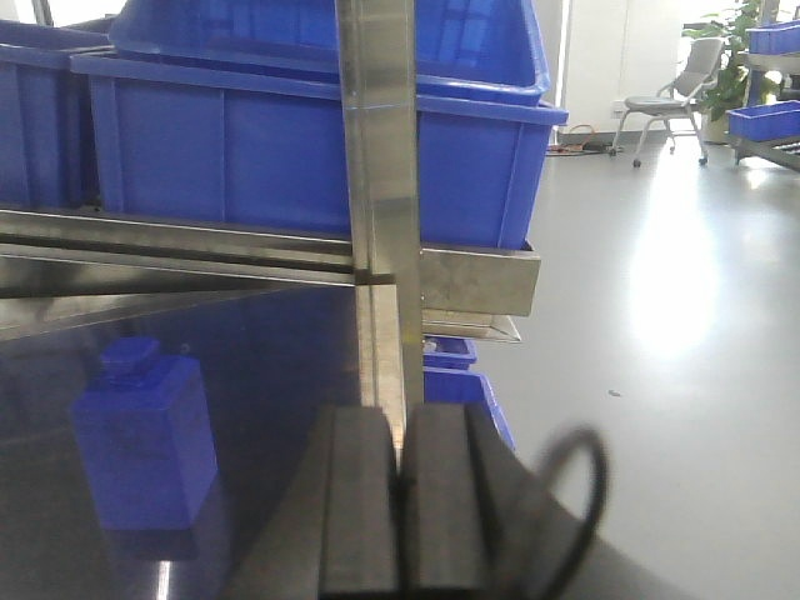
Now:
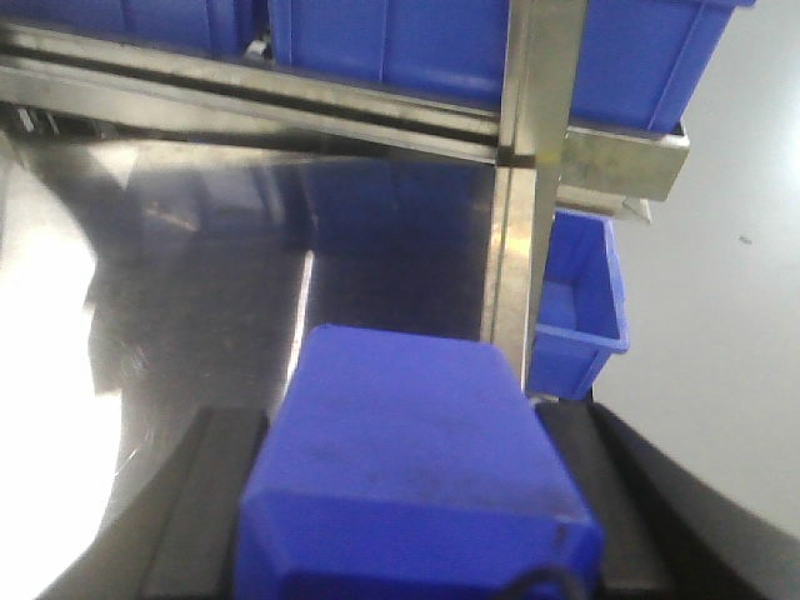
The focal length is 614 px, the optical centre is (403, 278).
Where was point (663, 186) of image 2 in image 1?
[523, 300]
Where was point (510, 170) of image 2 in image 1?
[370, 287]
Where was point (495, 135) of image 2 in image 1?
[350, 264]
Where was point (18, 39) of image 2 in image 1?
out of view
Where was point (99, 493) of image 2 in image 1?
out of view
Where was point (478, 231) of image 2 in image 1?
[341, 341]
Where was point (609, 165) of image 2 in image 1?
[469, 284]
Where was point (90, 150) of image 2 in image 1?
out of view
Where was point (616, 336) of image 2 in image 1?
hidden
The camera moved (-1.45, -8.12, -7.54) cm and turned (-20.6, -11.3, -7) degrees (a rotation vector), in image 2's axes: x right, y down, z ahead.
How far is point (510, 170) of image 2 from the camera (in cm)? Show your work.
Same point in image 1: (370, 287)
Lens distortion: small
With the camera's turn undone = (370, 287) rotated by (20.6, 11.3, 7) degrees = (508, 60)
Parallax in y = 60 - 170 = -110 px
Pixels from centre = 60 - 278 = -218 px
Depth = (focal length * move down - pixels from centre * move ahead) / parallax = (614 * (-8.12) - (-218) * (-7.54)) / (-110) = (-4985.68 - 1643.72) / (-110) = -6629.4 / (-110) = 60.3 cm
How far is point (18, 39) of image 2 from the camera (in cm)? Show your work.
Same point in image 1: out of view, so can't triangulate
Depth ≈ 67.0 cm
